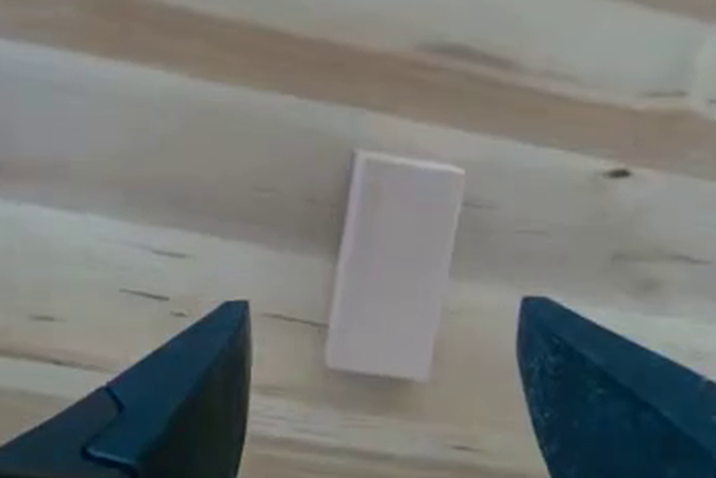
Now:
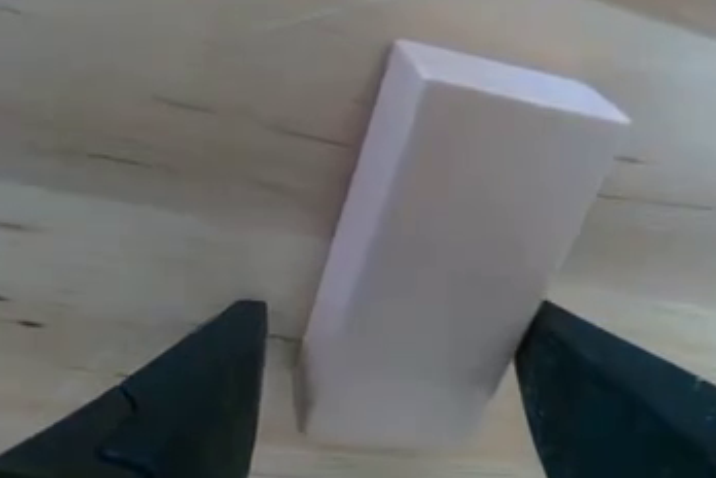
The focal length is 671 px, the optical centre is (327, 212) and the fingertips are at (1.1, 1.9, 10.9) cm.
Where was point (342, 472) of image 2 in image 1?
[362, 431]
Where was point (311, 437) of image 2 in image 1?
[334, 392]
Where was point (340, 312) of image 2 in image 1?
[342, 305]
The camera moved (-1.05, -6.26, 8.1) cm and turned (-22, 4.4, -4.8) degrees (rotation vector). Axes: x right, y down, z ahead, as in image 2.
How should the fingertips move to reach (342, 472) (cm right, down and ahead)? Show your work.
In image 1: (362, 431)
Lens distortion: small
Without the rotation = (362, 431) rotated by (22, -4.4, 4.8) degrees = (302, 166)
Disparity in y = 166 - 472 = -306 px
Pixels from centre = 166 - 212 = -46 px
Depth = (focal length * move down - pixels from centre * move ahead) / disparity = (671 * (-6.26) - (-46) * 8.1) / (-306) = (-4200.46 - (-372.6)) / (-306) = -3827.86 / (-306) = 12.5 cm
Right of the camera = (x - centre x) * depth / focal length = (342 - 327) * 12.5 / 671 = 0.3 cm
Down from the camera = (y - centre y) * depth / focal length = (472 - 212) * 12.5 / 671 = 4.8 cm
From the fingertips = (right, down, depth) - fingertips = (0.3, 4.8, 12.5) - (1.1, 1.9, 10.9) = (-0.8, 2.9, 1.6) cm
Between the fingers? no
